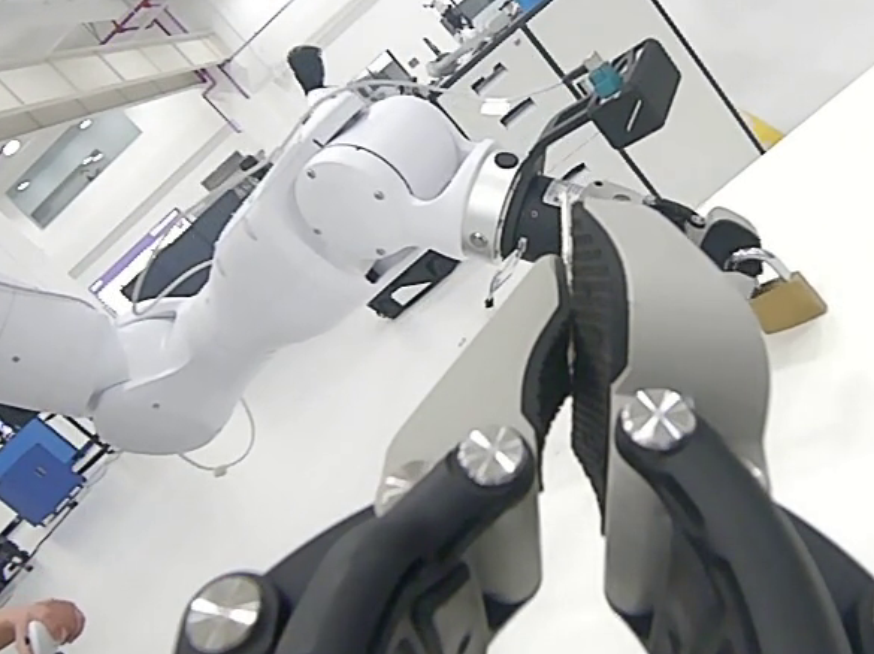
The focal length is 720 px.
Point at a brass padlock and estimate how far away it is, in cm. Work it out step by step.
Pixel: (788, 300)
Edges: (758, 249), (798, 325)
Size in pixels = √((798 − 758)² + (325 − 249)²) = 86 px
Real size ≈ 5.5 cm
Distance from the camera = focal length × real size ÷ size in pixels = 720 × 5.5 ÷ 86 = 46.0 cm
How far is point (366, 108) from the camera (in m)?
0.457
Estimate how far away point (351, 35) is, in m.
6.249
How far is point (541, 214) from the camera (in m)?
0.432
